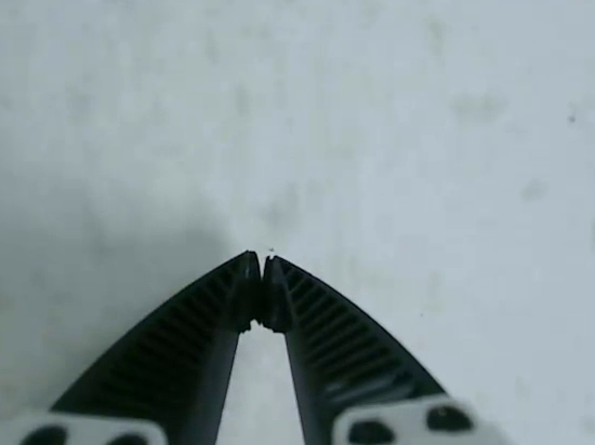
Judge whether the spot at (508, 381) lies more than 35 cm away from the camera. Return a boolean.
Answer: false
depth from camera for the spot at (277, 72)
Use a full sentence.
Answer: In camera coordinates, the spot at (277, 72) has a depth of 14.4 cm.
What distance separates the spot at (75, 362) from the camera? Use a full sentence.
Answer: The distance from the camera to the spot at (75, 362) is 12.6 cm.
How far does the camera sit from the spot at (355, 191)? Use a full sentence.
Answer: From the lens, the spot at (355, 191) is about 15.0 cm away.
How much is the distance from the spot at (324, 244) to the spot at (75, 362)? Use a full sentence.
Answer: distance from the spot at (324, 244) to the spot at (75, 362) is roughly 7.4 cm
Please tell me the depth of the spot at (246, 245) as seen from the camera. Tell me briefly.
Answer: The camera depth at the spot at (246, 245) is 14.0 cm.
